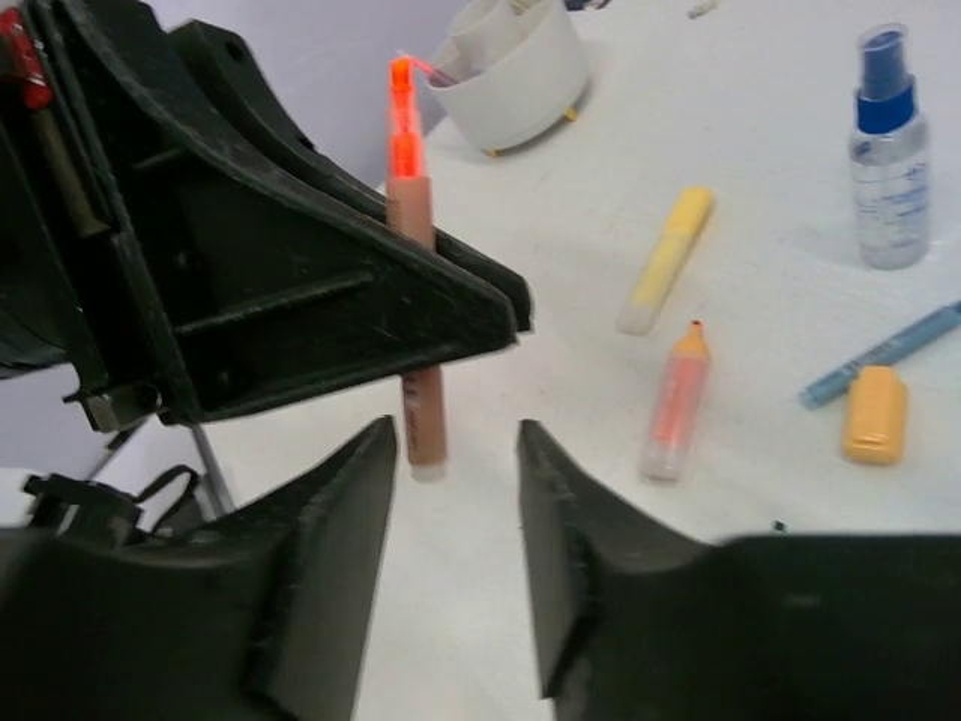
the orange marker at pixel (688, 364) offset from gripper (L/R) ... Right: 13 cm.
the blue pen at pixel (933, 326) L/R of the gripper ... Right.
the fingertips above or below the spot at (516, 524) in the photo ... Above.
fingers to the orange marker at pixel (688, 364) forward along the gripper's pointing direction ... 14 cm.
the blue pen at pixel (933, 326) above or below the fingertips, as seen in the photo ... Above.
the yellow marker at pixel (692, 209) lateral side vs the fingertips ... Right.
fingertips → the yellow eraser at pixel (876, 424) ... 22 cm.
